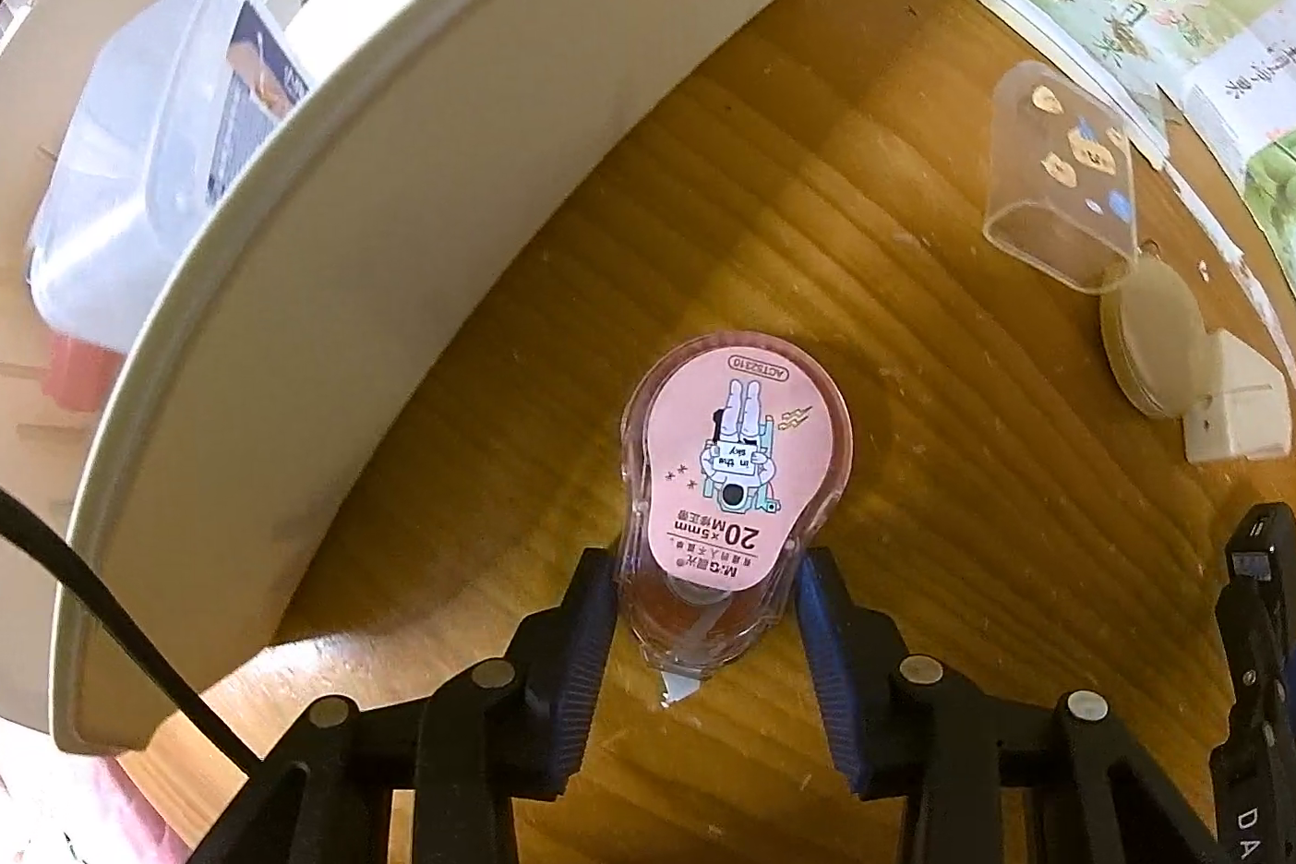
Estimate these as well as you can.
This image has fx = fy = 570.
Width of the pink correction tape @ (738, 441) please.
About 4.0 centimeters.
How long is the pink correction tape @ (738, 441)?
About 6.7 centimeters.
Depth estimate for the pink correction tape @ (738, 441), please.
About 10.9 centimeters.
